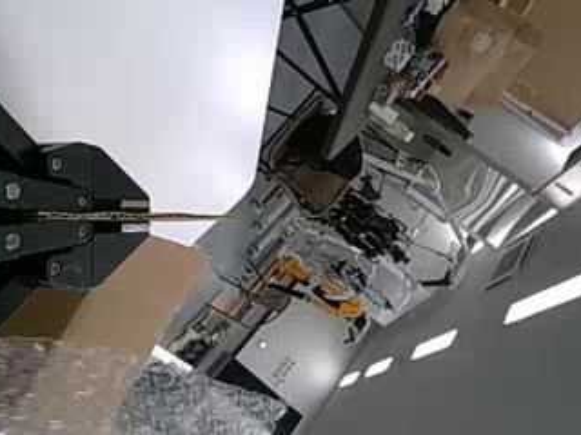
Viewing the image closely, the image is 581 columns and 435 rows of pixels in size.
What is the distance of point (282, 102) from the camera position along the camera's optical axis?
2.637 metres

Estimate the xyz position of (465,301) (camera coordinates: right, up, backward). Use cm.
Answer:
(255.8, -123.3, -561.5)

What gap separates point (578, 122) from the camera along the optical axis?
9.500ft

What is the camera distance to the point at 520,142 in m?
4.185

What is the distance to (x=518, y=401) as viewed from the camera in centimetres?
301.5

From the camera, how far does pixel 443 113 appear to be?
444.4cm

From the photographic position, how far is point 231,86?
0.443 m

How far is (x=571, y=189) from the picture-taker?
3759mm

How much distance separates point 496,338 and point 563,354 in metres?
1.184

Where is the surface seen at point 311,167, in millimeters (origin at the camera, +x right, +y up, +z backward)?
(117, 277, -2175)

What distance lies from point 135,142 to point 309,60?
2521 mm

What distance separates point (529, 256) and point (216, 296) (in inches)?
149.06

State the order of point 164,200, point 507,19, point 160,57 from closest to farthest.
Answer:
point 160,57 < point 164,200 < point 507,19

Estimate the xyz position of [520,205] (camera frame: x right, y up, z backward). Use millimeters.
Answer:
(3021, 157, -5016)

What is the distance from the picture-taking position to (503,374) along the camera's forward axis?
11.307ft

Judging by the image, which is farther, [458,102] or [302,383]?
[302,383]

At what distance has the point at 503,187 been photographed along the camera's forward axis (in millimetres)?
4625

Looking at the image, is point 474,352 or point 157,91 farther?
point 474,352

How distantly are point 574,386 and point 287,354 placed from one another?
7.916m

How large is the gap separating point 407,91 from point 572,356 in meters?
2.639

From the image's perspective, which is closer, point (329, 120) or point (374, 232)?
point (329, 120)

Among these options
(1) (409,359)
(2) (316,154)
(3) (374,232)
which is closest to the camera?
(2) (316,154)

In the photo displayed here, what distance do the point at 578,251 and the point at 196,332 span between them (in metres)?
4.290
